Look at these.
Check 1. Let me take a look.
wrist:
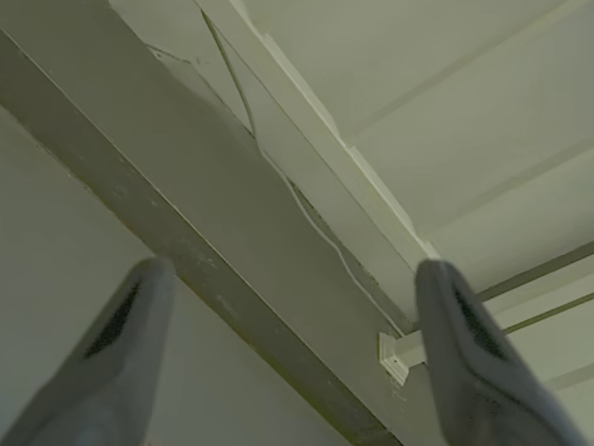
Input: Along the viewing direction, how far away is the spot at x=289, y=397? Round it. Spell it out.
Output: Ninety centimetres
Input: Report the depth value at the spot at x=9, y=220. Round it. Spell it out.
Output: Sixty-four centimetres
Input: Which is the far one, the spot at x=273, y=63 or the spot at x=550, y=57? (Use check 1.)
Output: The spot at x=550, y=57
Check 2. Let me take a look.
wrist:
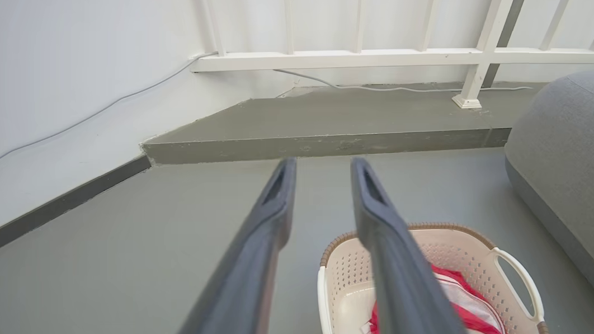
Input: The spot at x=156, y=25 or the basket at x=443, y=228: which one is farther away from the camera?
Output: The spot at x=156, y=25
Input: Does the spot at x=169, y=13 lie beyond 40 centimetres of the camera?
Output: Yes
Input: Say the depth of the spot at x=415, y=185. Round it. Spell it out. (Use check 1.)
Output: One hundred nine centimetres
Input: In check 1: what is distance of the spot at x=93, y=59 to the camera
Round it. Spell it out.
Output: Seventy-eight centimetres
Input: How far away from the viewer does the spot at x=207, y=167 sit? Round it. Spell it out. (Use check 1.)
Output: Eighty-eight centimetres
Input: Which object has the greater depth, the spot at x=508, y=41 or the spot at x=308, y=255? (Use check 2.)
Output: The spot at x=508, y=41
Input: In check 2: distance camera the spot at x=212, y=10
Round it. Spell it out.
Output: Sixty-eight centimetres
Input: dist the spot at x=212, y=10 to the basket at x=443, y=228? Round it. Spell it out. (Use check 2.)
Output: Seventy-two centimetres
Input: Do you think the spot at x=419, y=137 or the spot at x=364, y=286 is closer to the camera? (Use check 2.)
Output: The spot at x=364, y=286
